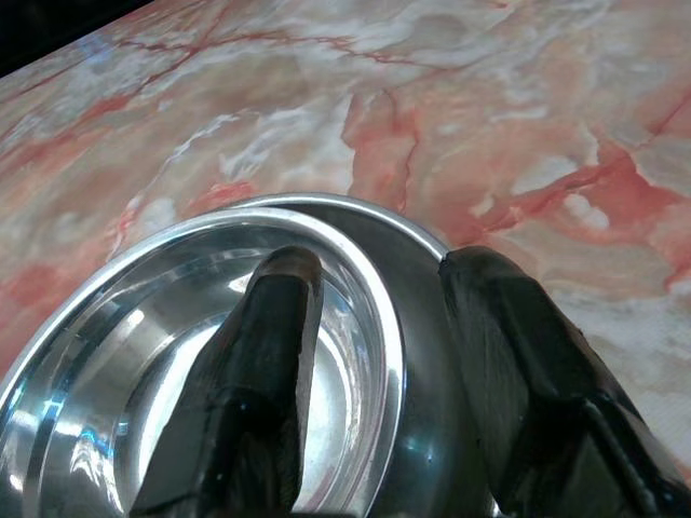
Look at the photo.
### Of pixel x=425, y=41 and pixel x=661, y=362, is the latter farther from the camera? (yes/no)
No.

### Not the pixel distance, the real one: how far is pixel x=593, y=231 from pixel x=181, y=56, in centimeters?
46.4

### Please give distance of pixel x=661, y=362 from pixel x=297, y=95. In centimeters, please.
29.3

